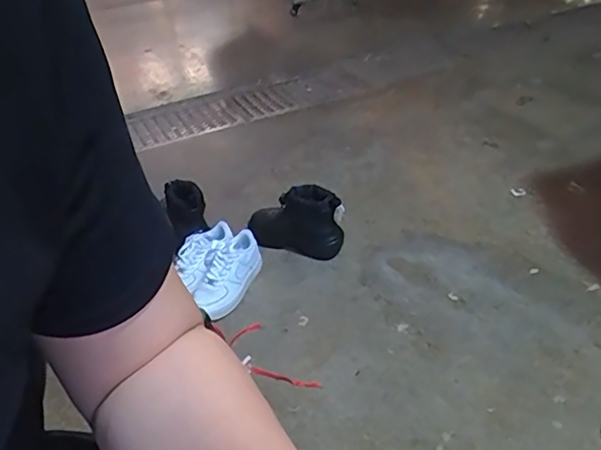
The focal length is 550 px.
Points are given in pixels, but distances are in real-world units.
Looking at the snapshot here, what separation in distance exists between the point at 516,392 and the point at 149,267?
40.09 inches

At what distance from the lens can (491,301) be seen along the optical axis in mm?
1292

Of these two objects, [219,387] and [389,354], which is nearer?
[219,387]

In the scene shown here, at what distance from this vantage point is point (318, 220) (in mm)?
1400

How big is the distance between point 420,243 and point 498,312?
12.02 inches

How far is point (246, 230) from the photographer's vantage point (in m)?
1.394

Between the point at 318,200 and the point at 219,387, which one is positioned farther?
the point at 318,200

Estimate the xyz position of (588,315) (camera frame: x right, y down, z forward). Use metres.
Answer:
(0.668, 0.210, 1.280)

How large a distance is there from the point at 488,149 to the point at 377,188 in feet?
1.665

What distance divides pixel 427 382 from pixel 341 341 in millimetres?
211

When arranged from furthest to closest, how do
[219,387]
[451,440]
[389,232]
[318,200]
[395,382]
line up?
[389,232] > [318,200] > [395,382] > [451,440] > [219,387]

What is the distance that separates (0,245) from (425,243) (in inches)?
54.98

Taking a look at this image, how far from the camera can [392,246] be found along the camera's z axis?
1.549 m

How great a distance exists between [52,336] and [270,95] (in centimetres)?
219.6

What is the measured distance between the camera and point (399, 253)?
1.515 meters

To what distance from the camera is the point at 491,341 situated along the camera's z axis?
1209mm

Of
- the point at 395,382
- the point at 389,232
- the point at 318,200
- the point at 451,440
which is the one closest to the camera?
the point at 451,440

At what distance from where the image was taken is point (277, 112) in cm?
225.0

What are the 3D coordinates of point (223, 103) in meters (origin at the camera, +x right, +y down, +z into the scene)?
(-0.330, -0.523, 2.376)

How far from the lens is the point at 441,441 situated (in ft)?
3.325

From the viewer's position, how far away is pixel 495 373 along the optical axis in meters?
1.148

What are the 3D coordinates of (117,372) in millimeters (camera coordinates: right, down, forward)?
(-100, 81, 302)

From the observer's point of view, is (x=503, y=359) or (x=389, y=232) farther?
(x=389, y=232)
